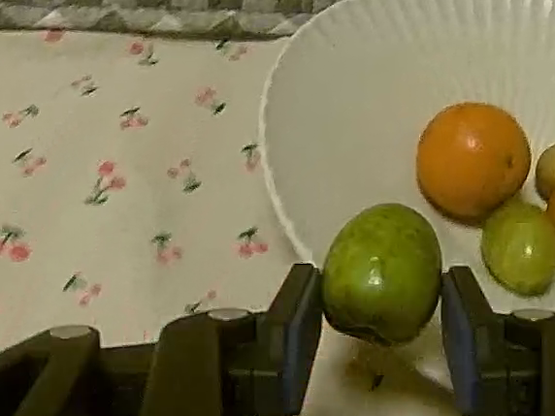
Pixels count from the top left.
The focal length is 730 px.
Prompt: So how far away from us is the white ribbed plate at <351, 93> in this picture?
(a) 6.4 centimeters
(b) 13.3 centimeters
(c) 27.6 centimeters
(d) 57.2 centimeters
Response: c

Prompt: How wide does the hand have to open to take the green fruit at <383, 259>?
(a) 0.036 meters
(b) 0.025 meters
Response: b

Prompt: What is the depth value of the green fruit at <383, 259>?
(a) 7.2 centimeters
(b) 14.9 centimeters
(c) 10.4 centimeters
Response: b

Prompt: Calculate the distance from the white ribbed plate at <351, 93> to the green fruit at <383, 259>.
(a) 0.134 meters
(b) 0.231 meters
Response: a

